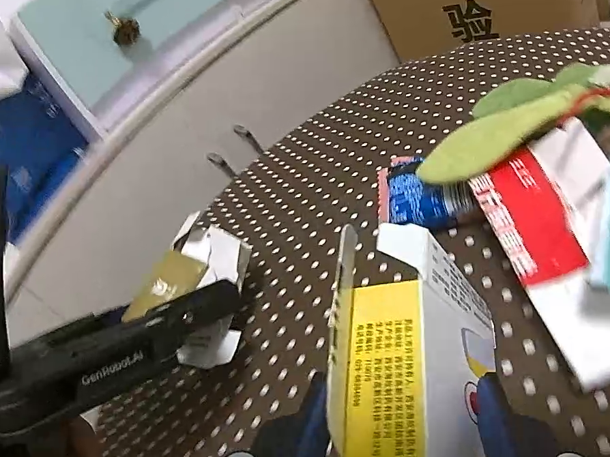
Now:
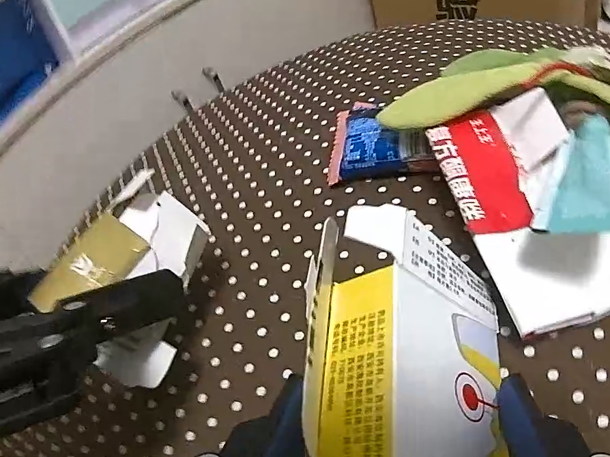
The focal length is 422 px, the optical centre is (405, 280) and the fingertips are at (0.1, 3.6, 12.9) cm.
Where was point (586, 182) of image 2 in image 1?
out of view
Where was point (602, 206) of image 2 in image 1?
out of view
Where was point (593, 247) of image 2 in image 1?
out of view
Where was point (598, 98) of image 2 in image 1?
out of view
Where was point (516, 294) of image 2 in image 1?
[574, 344]
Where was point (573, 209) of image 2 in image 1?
out of view
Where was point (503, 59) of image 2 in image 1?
[532, 90]
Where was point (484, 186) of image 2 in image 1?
[533, 234]
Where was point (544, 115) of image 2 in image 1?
[584, 149]
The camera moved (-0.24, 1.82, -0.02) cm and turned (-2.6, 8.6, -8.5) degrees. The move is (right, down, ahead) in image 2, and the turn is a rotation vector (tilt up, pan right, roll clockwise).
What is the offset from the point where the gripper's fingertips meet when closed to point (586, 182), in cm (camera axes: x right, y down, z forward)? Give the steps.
Match in image 1: out of view, so can't triangulate
Estimated depth ≈ 12.7 cm
Right of the camera ≈ 6.0 cm
Down from the camera ≈ -3.2 cm
From the fingertips = (right, down, depth) - fingertips = (6.0, -3.2, 12.7) - (0.1, 3.6, 12.9) = (5.9, -6.8, -0.2) cm
Would the fingertips close on that exact spot? no
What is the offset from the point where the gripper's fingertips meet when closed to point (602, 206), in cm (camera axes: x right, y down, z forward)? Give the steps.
Match in image 1: out of view, so can't triangulate
Estimated depth ≈ 11.7 cm
Right of the camera ≈ 6.0 cm
Down from the camera ≈ -2.3 cm
From the fingertips = (right, down, depth) - fingertips = (6.0, -2.3, 11.7) - (0.1, 3.6, 12.9) = (5.9, -5.9, -1.2) cm
Would the fingertips close on that exact spot? no
